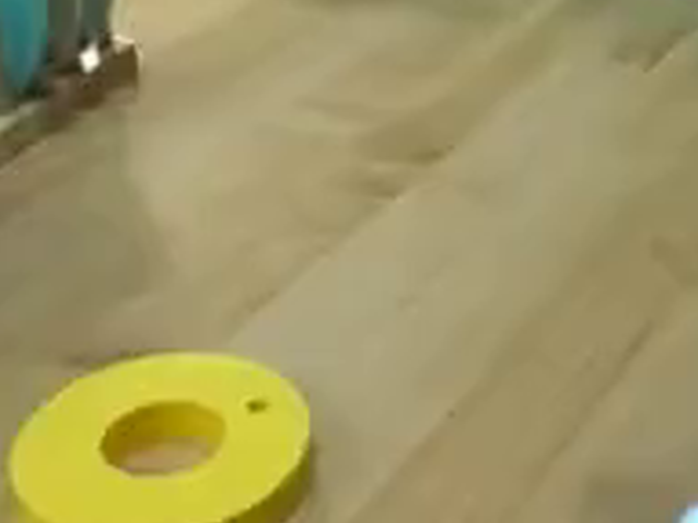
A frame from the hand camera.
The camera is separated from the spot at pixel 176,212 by 572 mm.
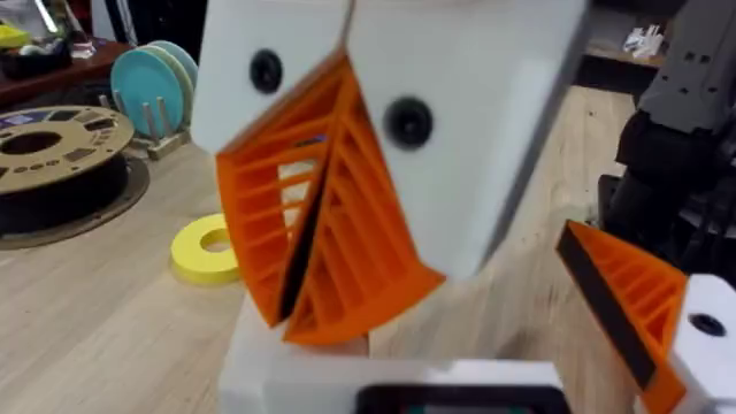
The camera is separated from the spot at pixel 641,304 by 151 mm.
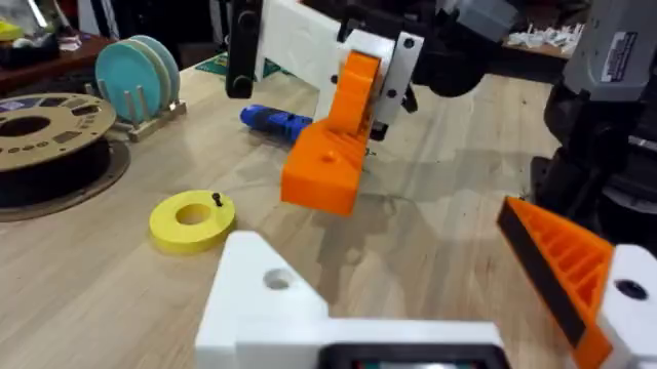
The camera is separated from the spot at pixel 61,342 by 294 mm.
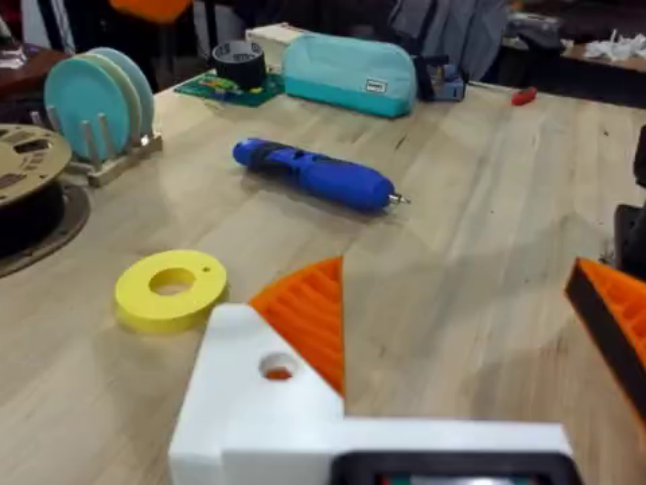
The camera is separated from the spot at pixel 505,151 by 671 mm.
